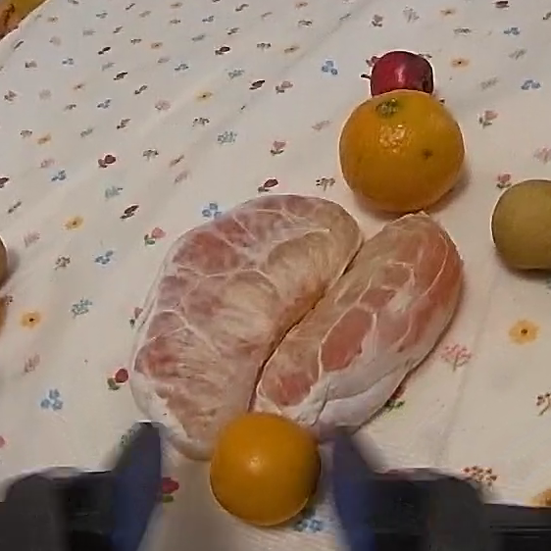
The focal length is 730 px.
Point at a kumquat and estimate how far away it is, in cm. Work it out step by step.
Pixel: (262, 468)
Opposite edges: (213, 447), (316, 491)
Span in pixels = √((316 - 213)² + (491 - 447)²) = 112 px
True span ≈ 2.5 cm
Depth = focal length × true span / span in pixels = 730 × 2.5 / 112 = 16.3 cm
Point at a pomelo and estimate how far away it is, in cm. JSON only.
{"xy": [294, 295], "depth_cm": 20.4}
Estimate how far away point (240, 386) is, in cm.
18.8
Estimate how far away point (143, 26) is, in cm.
41.0
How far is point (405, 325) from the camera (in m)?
0.171
